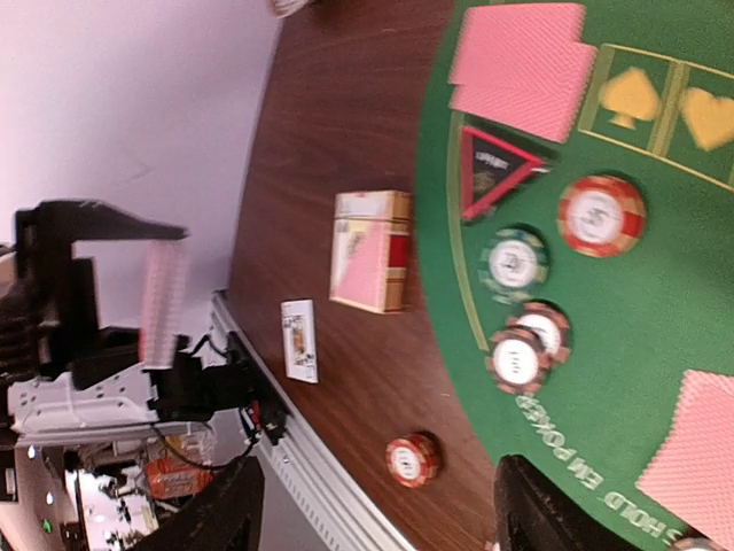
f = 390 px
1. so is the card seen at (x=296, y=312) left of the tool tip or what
Yep
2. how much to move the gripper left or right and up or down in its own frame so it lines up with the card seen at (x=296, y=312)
Left 8.7 cm / down 12.3 cm
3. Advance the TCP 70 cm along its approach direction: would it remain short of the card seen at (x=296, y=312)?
Nope
